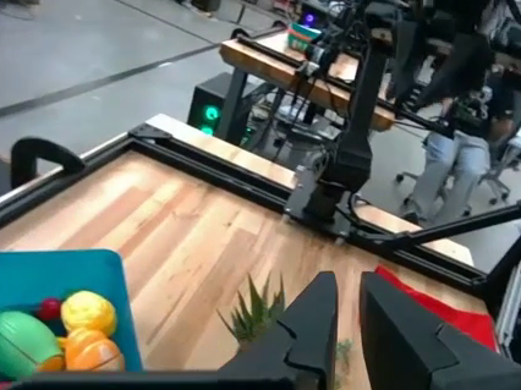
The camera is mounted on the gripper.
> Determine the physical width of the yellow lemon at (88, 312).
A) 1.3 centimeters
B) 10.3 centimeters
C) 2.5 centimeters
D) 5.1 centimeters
D) 5.1 centimeters
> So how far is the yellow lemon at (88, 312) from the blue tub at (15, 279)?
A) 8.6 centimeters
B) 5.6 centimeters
A) 8.6 centimeters
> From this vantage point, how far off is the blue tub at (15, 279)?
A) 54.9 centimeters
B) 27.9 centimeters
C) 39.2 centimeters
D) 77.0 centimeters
C) 39.2 centimeters
